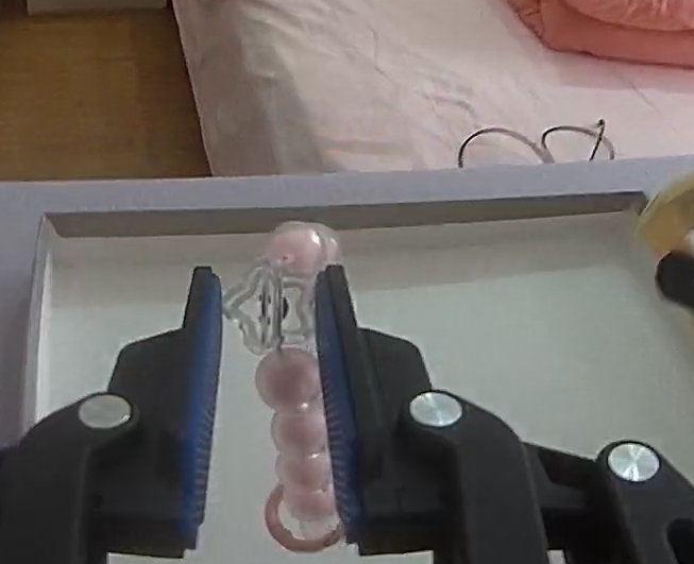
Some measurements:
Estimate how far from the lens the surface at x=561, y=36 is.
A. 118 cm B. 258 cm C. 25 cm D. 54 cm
A
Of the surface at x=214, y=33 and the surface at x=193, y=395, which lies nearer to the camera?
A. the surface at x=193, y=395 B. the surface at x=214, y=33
A
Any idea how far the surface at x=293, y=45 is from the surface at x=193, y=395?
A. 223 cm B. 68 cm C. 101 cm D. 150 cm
C
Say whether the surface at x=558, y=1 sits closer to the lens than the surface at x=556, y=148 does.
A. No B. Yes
A
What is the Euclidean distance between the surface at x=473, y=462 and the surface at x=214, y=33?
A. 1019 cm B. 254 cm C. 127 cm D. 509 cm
C
